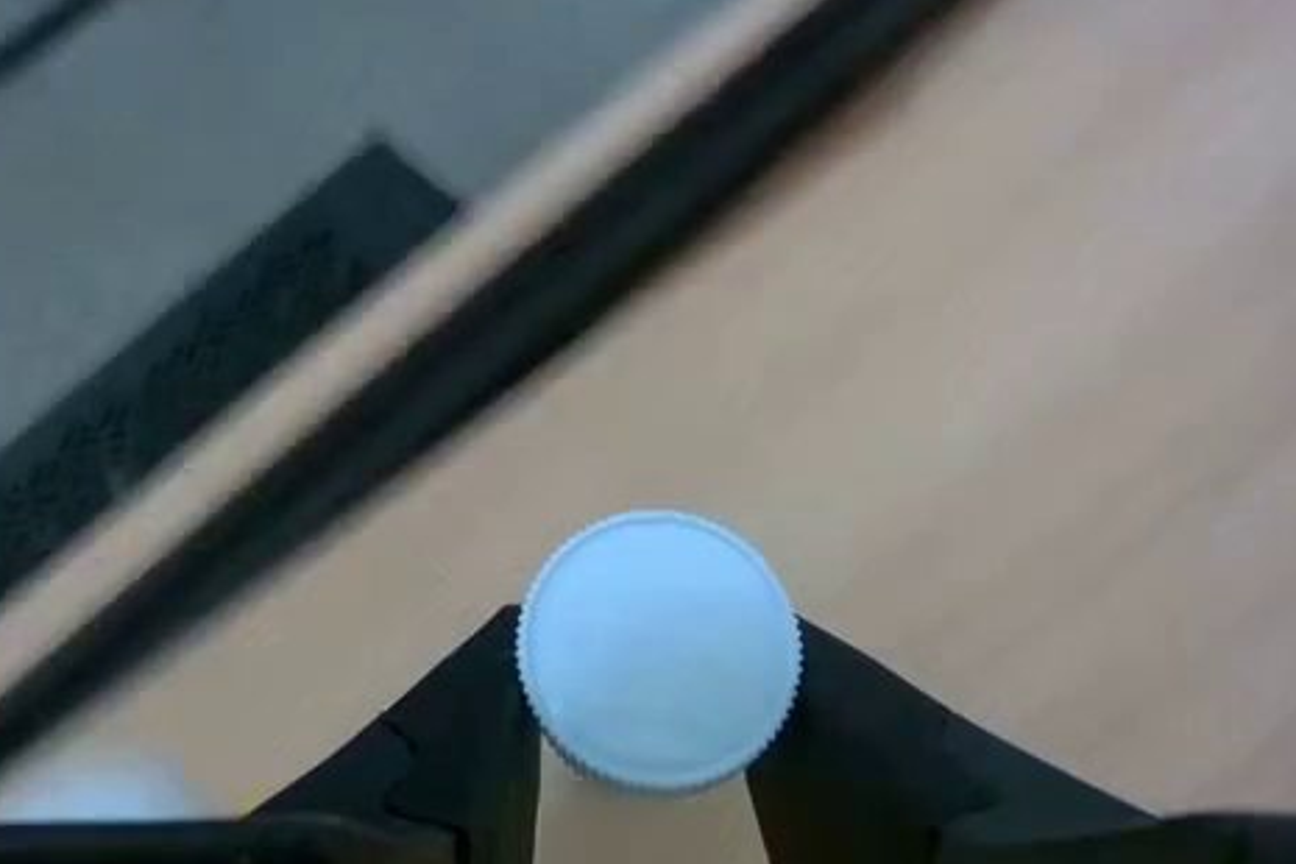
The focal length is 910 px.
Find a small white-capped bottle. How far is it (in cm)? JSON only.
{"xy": [659, 648], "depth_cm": 8.1}
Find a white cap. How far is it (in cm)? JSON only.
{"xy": [659, 773], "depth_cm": 7.8}
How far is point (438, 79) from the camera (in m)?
1.293
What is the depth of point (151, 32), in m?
1.377
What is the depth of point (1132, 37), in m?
0.174
